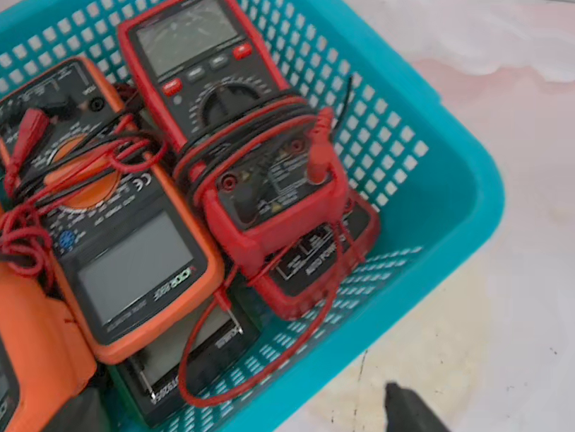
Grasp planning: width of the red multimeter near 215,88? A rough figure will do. 7 centimeters
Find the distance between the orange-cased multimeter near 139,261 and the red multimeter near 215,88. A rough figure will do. 10 centimeters
